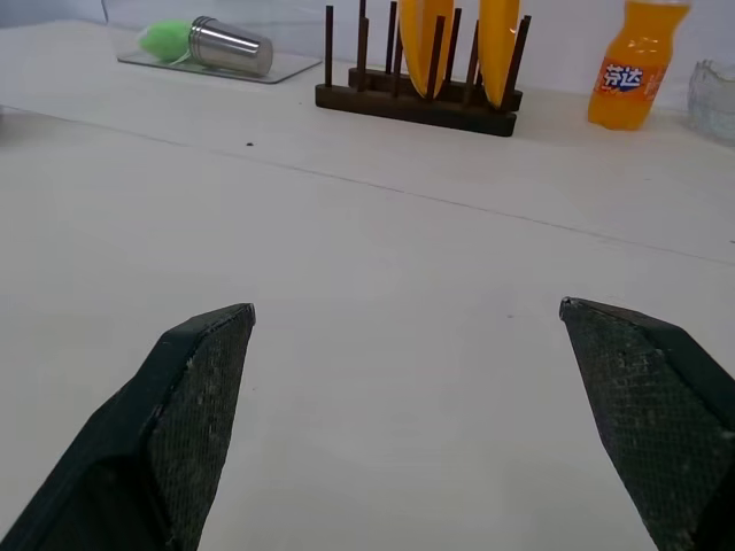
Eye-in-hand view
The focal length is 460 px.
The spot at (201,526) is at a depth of 72 mm.
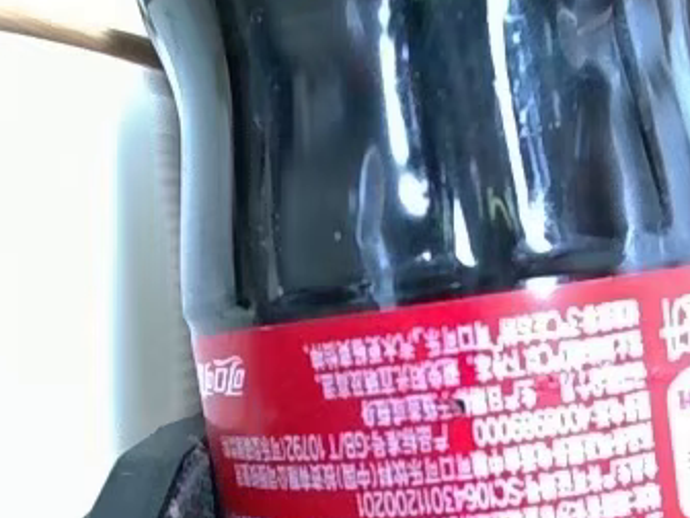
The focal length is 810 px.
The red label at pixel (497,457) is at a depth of 61 mm.
